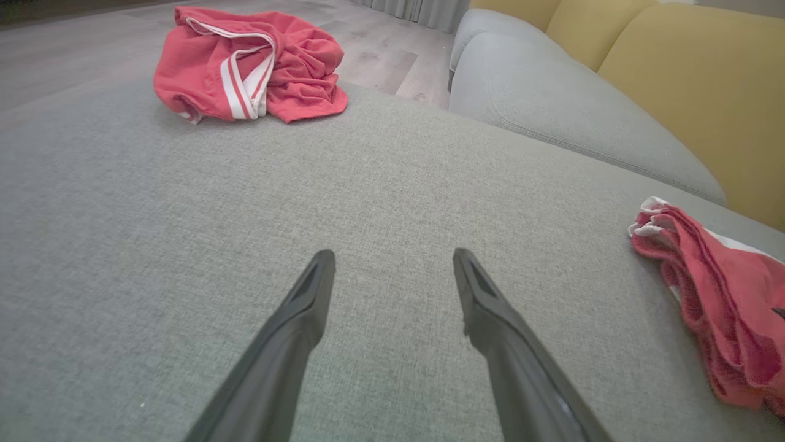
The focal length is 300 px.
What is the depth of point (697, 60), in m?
0.83
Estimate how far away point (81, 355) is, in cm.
12.2
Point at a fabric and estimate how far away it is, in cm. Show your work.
Position in the image: (246, 65)
Endpoints: (159, 63), (334, 73)
Apparent size = sqrt((334 - 159)^2 + (73 - 63)^2) = 175 px
Real size ≈ 16.1 cm
Depth = focal length * real size / apparent size = 300 * 16.1 / 175 = 27.6 cm
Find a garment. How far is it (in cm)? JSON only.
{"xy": [723, 277], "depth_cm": 16.9}
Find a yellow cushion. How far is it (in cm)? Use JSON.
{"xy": [696, 57], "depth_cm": 83.4}
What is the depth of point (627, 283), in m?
0.21
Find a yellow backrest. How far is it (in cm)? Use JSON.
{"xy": [538, 17], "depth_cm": 224.2}
